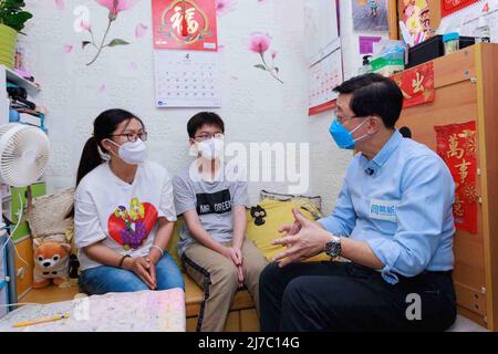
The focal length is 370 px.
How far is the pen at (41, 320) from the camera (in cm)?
91.7
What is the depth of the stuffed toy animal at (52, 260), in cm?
182.1
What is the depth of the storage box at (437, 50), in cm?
139.0
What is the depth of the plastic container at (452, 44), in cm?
129.3
